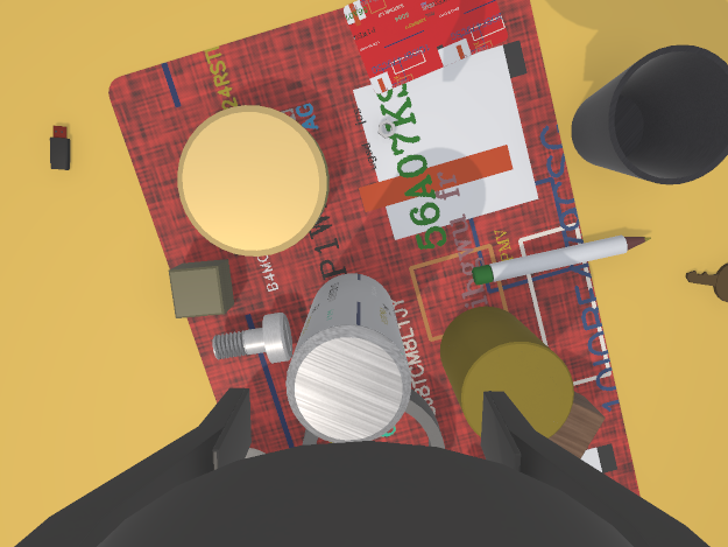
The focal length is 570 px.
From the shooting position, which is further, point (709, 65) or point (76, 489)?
point (76, 489)

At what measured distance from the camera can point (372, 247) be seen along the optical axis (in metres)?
0.360

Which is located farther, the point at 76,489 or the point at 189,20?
the point at 76,489

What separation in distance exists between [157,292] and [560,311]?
261 mm

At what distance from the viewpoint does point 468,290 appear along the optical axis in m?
0.365

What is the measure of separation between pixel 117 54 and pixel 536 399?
31.2 cm

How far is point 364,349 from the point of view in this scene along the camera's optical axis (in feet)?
0.762

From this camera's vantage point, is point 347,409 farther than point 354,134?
No

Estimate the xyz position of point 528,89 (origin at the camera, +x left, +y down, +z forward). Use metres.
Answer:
(-0.100, -0.112, 0.344)

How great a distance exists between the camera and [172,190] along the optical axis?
0.353 metres

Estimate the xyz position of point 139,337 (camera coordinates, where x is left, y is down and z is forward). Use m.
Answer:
(0.147, 0.042, 0.370)

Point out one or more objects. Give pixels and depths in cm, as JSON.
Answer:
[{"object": "can", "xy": [350, 363], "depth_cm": 23.3}, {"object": "cylinder", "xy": [507, 365], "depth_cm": 29.0}, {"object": "nut", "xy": [390, 133], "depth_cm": 34.3}, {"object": "marker", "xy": [555, 259], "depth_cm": 35.0}, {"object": "bolt", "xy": [258, 341], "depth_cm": 34.6}, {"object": "block", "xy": [202, 288], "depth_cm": 33.4}]

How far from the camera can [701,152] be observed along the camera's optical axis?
290 mm

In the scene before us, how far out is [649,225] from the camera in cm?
36.0

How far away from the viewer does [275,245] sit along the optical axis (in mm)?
324

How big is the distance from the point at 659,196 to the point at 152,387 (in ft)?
1.150

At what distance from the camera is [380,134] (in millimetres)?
346

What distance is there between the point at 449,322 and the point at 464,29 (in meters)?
0.180
